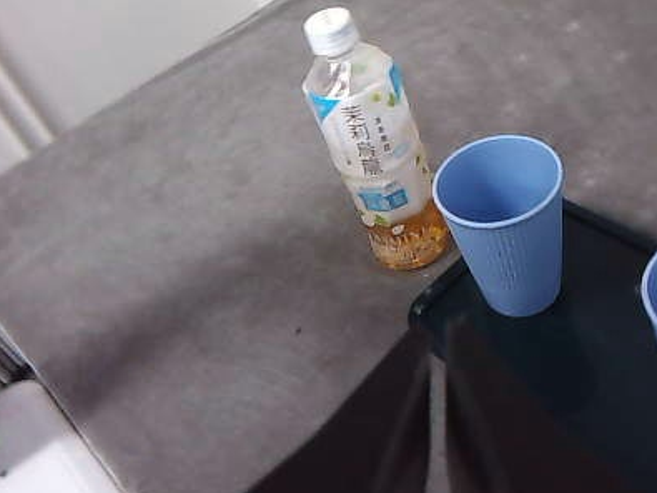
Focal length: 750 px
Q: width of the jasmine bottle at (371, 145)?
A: 0.062 m
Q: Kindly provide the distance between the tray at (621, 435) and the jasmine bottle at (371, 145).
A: 0.236 m
